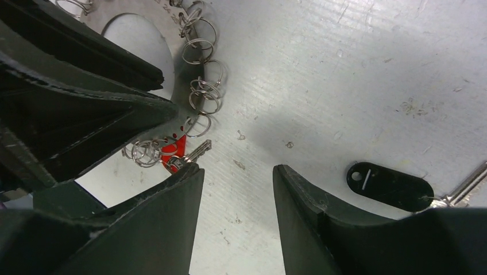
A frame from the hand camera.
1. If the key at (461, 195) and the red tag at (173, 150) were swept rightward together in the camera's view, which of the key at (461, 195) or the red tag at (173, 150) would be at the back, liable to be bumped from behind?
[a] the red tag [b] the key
[a]
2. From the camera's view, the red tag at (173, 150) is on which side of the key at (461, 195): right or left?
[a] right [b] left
[b]
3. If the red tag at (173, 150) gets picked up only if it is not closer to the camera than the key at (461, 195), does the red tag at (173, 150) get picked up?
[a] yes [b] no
[a]
